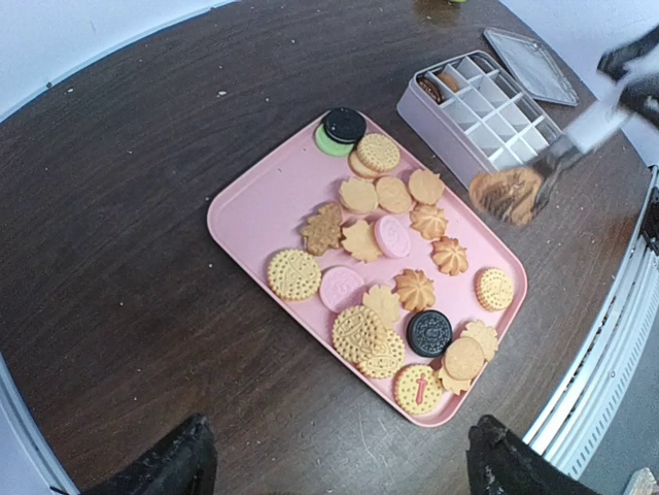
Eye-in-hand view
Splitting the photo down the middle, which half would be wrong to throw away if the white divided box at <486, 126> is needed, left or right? Right.
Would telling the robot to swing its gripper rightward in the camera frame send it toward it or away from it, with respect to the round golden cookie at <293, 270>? Away from it.
